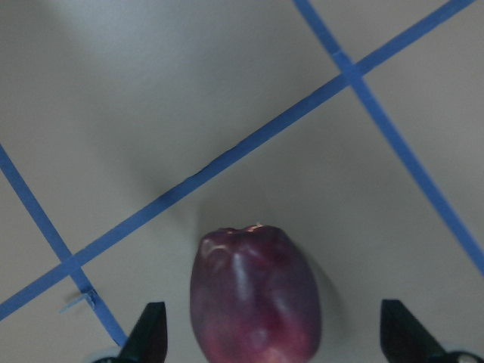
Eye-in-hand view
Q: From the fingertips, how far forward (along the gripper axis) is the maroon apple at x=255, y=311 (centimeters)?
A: 3.7
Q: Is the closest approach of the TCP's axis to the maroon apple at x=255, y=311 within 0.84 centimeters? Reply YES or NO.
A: NO
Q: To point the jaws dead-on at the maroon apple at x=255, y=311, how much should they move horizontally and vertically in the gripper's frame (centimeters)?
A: 0.6 left, 2.0 down
